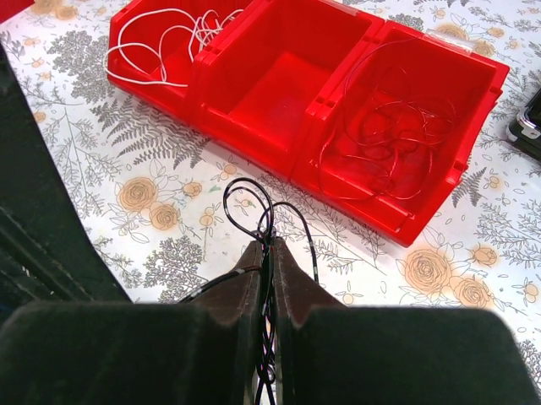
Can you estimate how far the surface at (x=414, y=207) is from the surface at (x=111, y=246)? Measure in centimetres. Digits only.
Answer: 27.9
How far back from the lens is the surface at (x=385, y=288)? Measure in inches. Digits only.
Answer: 11.5
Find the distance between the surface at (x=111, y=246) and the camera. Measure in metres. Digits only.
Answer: 0.318
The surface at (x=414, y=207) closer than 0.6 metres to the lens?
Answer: Yep
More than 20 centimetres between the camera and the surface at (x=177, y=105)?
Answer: Yep
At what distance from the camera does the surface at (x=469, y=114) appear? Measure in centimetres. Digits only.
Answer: 28.9
